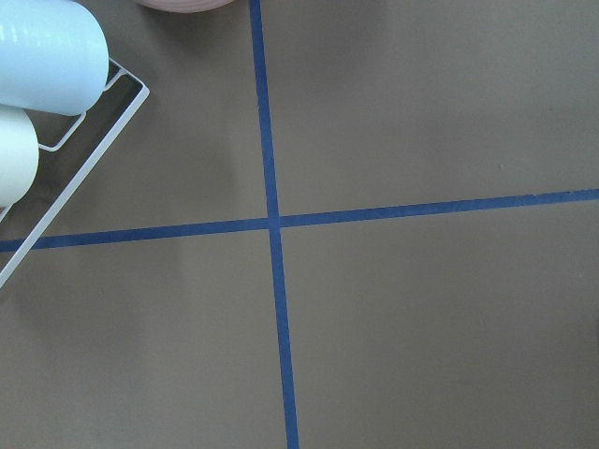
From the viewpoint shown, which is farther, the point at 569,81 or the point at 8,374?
the point at 569,81

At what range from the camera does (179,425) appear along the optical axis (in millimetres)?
366

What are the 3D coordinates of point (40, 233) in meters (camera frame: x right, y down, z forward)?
(-0.217, 0.005, 0.364)

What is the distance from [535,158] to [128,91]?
0.359 metres

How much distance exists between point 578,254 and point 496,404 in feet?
0.492

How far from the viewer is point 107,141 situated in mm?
368

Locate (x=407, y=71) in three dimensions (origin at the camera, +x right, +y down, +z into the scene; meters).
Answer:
(0.095, -0.137, 0.384)

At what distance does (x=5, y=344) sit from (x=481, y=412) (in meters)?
0.409

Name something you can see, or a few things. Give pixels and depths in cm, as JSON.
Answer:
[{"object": "cup rack", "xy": [65, 123], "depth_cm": 36.8}]

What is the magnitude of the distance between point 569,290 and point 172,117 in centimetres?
37.8

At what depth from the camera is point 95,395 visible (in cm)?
36.4

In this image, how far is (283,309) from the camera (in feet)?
1.223

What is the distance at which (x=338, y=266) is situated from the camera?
376mm

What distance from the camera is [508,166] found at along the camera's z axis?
384 mm

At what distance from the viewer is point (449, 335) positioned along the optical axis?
377 mm

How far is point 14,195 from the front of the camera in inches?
10.92
